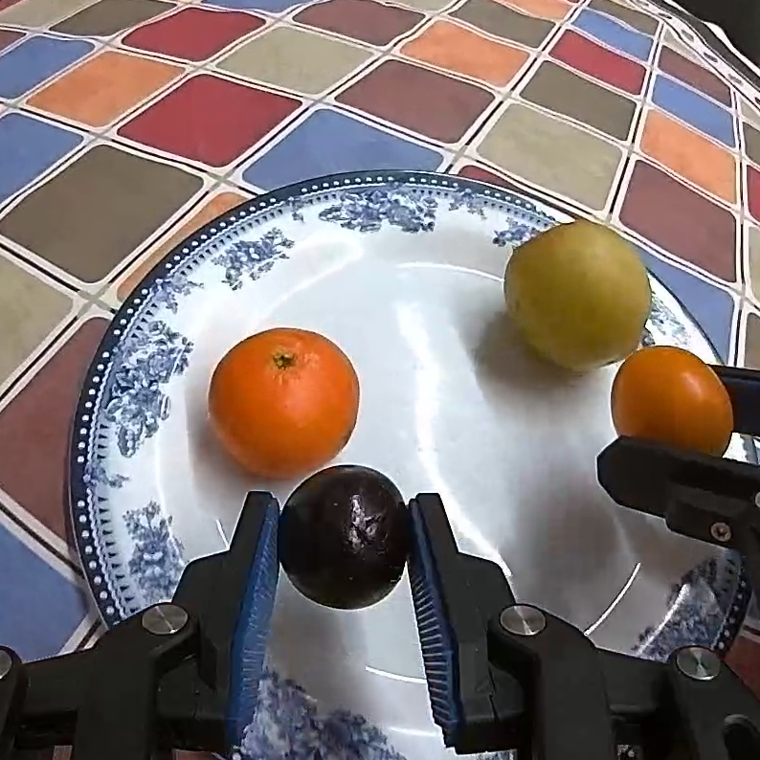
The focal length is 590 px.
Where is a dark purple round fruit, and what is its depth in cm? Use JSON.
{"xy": [346, 529], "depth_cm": 10.6}
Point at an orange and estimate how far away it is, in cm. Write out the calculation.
Location: (282, 399)
Opposite edges: (214, 429), (355, 374)
Apparent size = √((355 − 214)² + (429 − 374)²) = 151 px
True size ≈ 4.0 cm
Depth = focal length × true size ÷ apparent size = 590 × 4.0 ÷ 151 = 15.6 cm
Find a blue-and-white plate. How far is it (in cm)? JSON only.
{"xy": [389, 266], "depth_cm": 20.7}
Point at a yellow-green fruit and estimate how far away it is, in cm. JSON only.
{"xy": [575, 287], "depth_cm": 16.3}
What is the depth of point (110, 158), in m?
0.239
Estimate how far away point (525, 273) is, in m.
0.172
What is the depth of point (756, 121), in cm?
34.7
